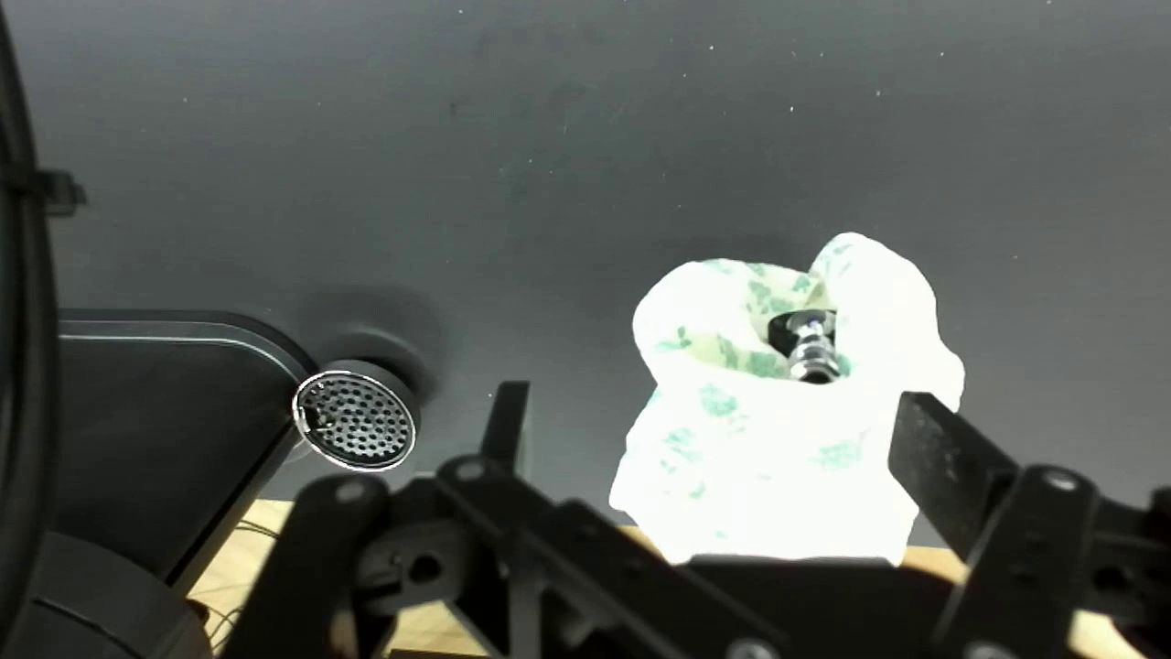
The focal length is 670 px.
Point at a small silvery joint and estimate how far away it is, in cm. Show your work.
Pixel: (812, 351)
Endpoints: (775, 349), (835, 345)
Span in pixels = sqrt((835 - 775)**2 + (349 - 345)**2) = 60 px
Physical span ~ 2.1 cm
Depth = focal length * physical span / span in pixels = 670 * 2.1 / 60 = 23.4 cm
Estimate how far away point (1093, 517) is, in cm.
10.7
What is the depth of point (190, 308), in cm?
49.4
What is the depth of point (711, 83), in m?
0.376
